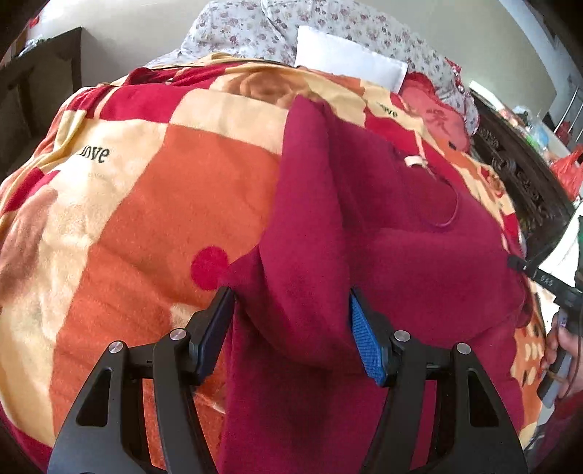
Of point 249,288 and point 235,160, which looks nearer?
point 249,288

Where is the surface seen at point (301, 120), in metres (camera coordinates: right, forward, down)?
(0.011, 0.158, -0.092)

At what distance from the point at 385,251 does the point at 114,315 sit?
0.188m

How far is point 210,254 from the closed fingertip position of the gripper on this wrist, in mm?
64

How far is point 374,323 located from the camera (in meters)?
0.082

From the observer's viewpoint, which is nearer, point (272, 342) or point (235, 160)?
point (272, 342)

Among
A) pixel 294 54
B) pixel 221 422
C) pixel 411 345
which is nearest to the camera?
pixel 411 345

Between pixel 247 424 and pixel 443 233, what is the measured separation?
0.787 ft

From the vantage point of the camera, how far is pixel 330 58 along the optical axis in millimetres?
528

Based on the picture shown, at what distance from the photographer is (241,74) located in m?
0.259

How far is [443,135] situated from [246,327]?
0.884 metres

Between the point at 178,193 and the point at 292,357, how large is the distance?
0.147 metres

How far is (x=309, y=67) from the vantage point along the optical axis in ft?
1.796

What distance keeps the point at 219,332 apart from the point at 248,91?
0.289 meters

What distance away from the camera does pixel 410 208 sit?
0.194 meters

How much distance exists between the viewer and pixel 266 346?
116 millimetres

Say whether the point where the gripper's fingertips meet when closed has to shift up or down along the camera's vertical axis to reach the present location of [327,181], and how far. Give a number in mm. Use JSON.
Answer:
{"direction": "up", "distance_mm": 69}

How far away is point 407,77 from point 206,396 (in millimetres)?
1024

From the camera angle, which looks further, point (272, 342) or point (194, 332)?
point (272, 342)

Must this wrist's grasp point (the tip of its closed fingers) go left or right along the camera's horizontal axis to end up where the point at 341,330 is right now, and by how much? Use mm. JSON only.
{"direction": "right", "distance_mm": 26}

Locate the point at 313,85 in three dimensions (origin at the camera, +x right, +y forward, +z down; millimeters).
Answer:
(41, 296, -242)

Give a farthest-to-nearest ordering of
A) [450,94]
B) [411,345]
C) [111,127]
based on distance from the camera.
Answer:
[450,94] > [111,127] > [411,345]

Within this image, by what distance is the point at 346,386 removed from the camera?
112 mm

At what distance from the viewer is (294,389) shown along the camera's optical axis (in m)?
0.108

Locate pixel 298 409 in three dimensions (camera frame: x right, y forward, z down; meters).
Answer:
(0.006, 0.102, 0.099)

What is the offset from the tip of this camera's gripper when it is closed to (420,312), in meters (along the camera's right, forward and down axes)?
(0.095, 0.003, 0.018)

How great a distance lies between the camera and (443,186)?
0.720ft
